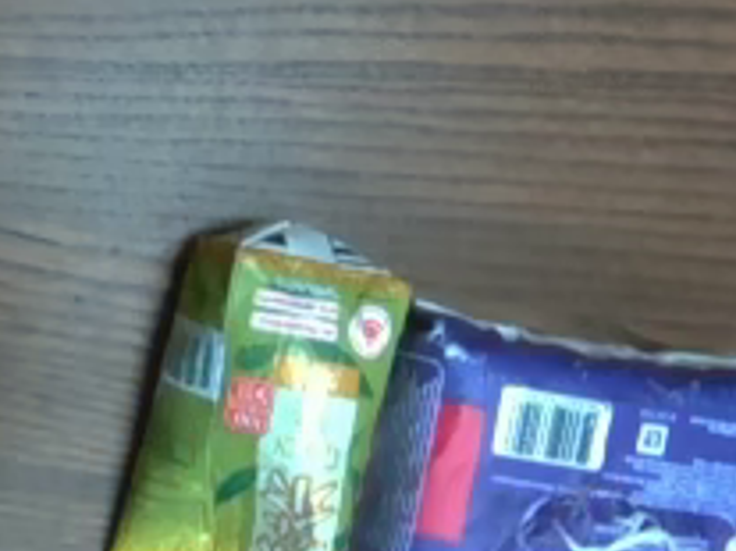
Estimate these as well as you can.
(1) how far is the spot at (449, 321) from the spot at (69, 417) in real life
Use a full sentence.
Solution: The estimated distance from the spot at (449, 321) to the spot at (69, 417) is 114 mm.
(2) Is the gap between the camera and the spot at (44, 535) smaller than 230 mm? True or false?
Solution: false
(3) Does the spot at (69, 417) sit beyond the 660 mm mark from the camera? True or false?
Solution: false
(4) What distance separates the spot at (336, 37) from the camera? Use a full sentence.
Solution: The spot at (336, 37) appears at a camera distance of 361 mm.
